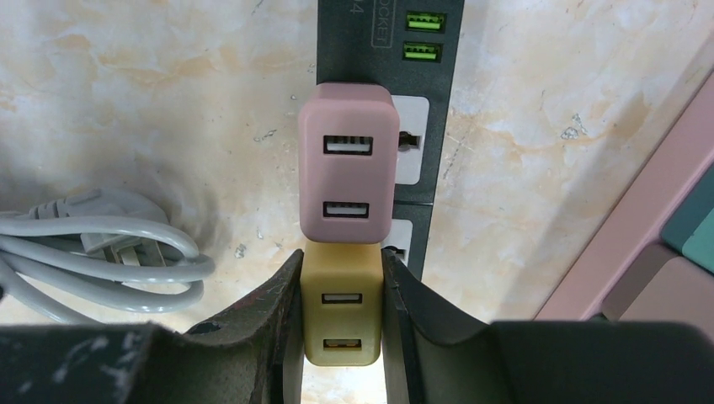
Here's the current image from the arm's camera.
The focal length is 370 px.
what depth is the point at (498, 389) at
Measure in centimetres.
approx. 4 cm
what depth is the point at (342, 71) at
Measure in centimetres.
approx. 12 cm
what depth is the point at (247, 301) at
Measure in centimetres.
approx. 9 cm
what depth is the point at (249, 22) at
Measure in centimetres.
approx. 15 cm
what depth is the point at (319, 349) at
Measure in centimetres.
approx. 12 cm
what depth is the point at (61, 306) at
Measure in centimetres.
approx. 16 cm
